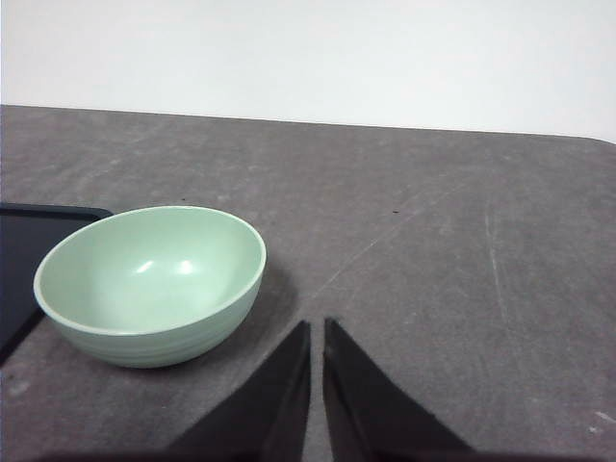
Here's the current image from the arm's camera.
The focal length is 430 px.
<question>So how much further back is pixel (89, 242) than pixel (348, 403), then (m)? Leave out the unit.</question>
<answer>0.223</answer>
<question>Find the bowl. Give the pixel, then the depth in m.</question>
<answer>(154, 285), 0.334 m</answer>
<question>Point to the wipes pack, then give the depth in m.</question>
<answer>wipes pack not visible</answer>
